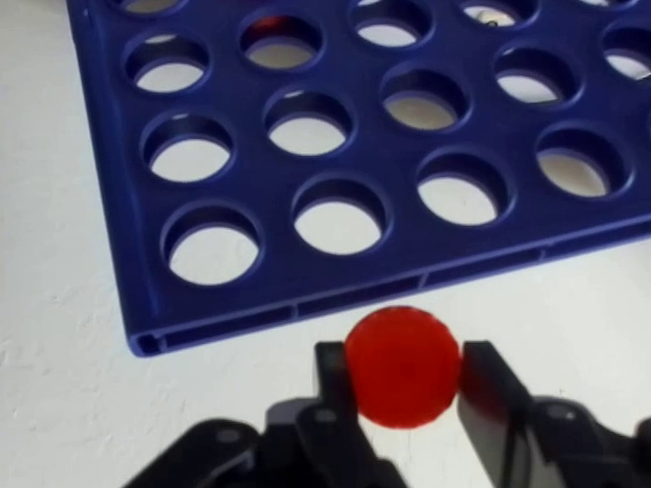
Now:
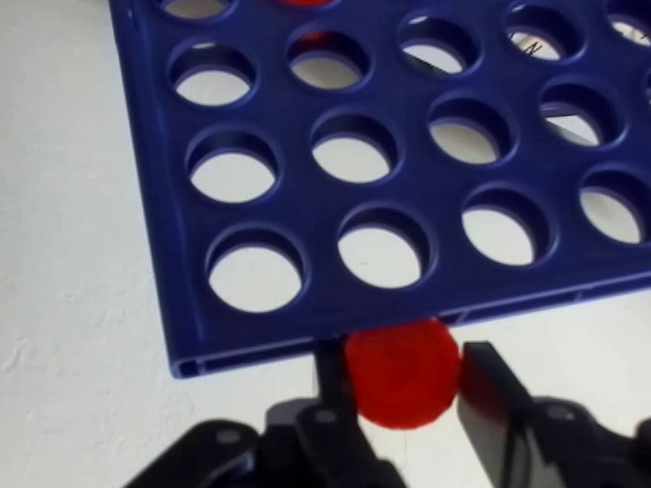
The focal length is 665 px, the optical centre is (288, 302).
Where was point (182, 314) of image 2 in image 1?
[138, 290]
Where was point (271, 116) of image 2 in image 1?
[224, 98]
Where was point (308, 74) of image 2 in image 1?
[263, 59]
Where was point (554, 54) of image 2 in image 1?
[508, 21]
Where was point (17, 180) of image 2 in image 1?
[0, 187]
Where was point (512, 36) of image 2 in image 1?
[466, 9]
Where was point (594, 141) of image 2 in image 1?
[551, 101]
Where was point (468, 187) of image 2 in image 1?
[423, 153]
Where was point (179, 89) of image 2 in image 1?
[138, 82]
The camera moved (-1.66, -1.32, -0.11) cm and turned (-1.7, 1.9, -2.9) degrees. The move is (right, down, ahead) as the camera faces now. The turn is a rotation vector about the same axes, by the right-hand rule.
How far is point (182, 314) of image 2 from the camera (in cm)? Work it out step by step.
Same point in image 1: (138, 290)
Lens distortion: small
With the camera's turn undone = (138, 290) rotated by (1.7, -1.9, 2.9) degrees = (116, 262)
Shift in x = 116 - 182 = -66 px
Pixels from centre = 116 - 288 = -172 px
Depth = (focal length × move right - pixels from centre × move ahead) / shift = (665 × (-1.66) - (-172) × (-0.11)) / (-66) = (-1103.9 - 18.92) / (-66) = -1122.82 / (-66) = 17.0 cm
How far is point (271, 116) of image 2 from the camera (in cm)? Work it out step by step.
Same point in image 1: (224, 98)
Lens distortion: small
With the camera's turn undone = (224, 98) rotated by (1.7, -1.9, 2.9) degrees = (212, 72)
Shift in x = 212 - 271 = -59 px
Pixels from centre = 212 - 288 = -76 px
Depth = (focal length × move right - pixels from centre × move ahead) / shift = (665 × (-1.66) - (-76) × (-0.11)) / (-59) = (-1103.9 - 8.36) / (-59) = -1112.26 / (-59) = 18.9 cm
